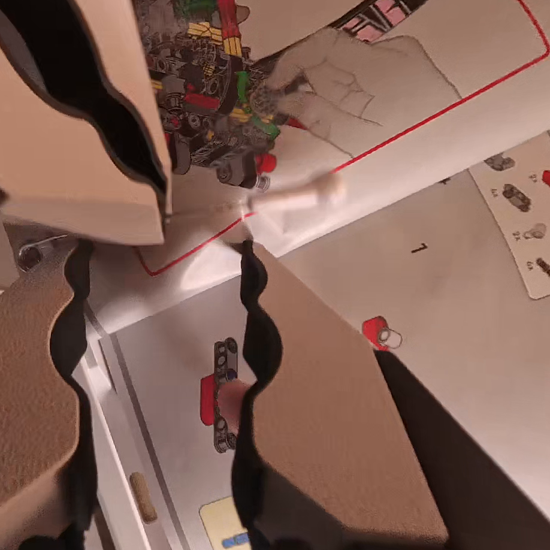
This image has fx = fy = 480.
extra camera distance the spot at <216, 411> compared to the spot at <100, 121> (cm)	5
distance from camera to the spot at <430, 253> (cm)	17
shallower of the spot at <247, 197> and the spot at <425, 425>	spot at <425, 425>
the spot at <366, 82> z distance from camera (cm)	15
